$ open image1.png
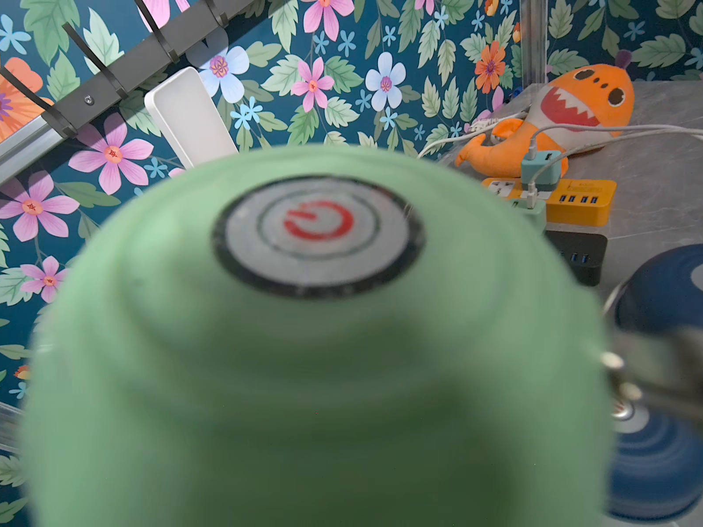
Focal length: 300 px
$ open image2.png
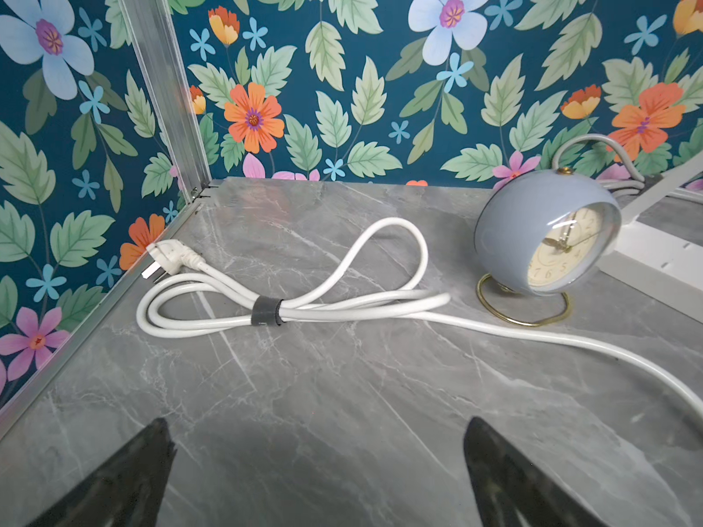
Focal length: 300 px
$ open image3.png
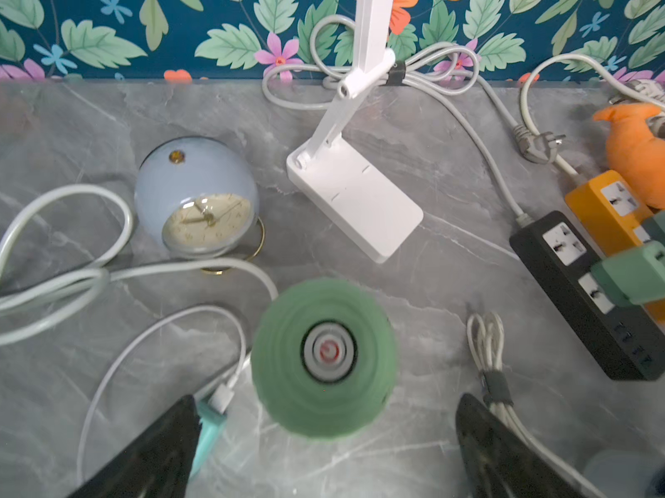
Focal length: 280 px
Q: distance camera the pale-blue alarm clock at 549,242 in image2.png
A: ~21.9cm
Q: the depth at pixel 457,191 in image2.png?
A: ~43.5cm
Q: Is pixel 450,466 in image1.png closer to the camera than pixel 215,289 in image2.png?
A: yep
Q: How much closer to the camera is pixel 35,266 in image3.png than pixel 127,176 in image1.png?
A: 15.9cm
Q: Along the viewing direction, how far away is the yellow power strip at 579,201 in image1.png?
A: ~41.1cm
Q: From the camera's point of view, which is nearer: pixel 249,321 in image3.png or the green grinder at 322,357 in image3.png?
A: the green grinder at 322,357 in image3.png
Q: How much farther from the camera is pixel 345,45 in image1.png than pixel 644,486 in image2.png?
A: 31.8cm
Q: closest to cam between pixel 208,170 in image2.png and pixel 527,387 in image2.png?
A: pixel 527,387 in image2.png
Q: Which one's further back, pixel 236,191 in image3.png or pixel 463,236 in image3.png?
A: pixel 463,236 in image3.png
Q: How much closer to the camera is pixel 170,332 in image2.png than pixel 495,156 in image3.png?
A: 12.5cm
